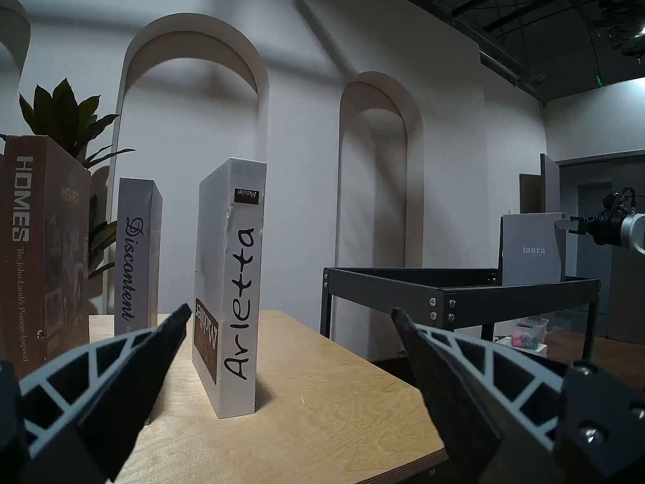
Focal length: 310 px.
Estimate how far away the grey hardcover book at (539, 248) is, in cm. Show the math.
True span ~ 16.4 cm
Edges: (500, 249), (565, 248)
Span in pixels = sqrt((565 - 500)**2 + (249 - 248)**2) = 65 px
Depth = focal length * true span / span in pixels = 310 * 16.4 / 65 = 78.2 cm
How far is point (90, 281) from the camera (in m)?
1.38
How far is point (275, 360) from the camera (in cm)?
47.5
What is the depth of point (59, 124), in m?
1.07
